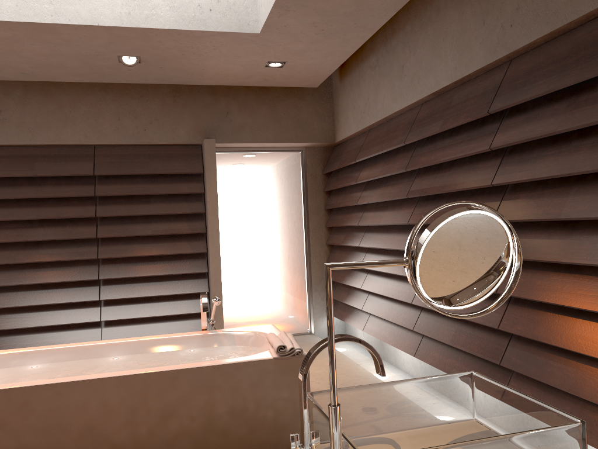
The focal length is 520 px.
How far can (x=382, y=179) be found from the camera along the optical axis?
432 cm

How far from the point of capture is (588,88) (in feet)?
7.20

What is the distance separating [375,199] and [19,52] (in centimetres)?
287

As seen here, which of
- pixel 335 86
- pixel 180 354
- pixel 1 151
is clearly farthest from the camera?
pixel 335 86

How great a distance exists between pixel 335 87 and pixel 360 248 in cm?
169

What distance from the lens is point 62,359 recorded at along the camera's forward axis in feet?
10.2

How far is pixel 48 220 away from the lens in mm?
4675

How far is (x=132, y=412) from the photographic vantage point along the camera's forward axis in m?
2.46

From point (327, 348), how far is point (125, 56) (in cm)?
305

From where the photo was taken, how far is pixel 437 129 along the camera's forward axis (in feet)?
10.6

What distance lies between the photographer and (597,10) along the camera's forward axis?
2.14m

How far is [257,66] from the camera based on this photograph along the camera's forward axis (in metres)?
4.31

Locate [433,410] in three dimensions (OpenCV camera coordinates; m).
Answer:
(0.31, 0.42, 1.18)

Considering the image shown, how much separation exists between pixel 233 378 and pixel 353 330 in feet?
9.70

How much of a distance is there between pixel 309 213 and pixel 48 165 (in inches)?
101

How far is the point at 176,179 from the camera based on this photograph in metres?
4.94

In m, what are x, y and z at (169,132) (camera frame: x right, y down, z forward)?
(-1.24, -0.88, 4.93)

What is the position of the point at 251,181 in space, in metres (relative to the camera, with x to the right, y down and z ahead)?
(-0.50, -0.45, 5.41)

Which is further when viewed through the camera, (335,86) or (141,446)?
(335,86)

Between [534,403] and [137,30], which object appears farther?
[137,30]

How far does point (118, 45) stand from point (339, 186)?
235 centimetres

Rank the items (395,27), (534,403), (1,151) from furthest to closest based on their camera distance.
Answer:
(1,151) > (395,27) > (534,403)

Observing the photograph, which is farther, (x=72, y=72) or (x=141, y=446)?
(x=72, y=72)
